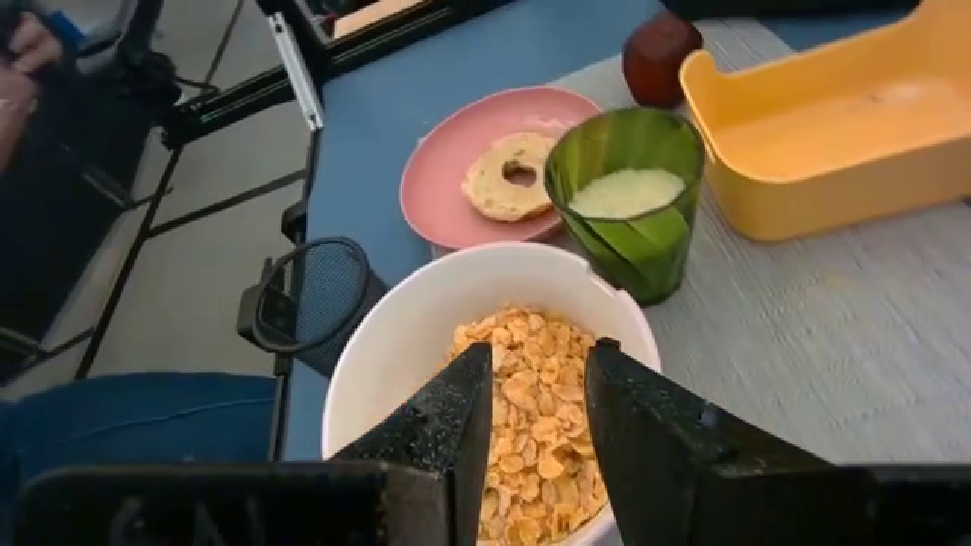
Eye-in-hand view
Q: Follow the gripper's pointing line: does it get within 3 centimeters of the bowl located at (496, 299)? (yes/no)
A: no
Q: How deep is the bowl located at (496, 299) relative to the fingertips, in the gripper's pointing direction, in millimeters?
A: 185
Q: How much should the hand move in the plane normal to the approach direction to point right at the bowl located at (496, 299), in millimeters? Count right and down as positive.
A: -5, 66
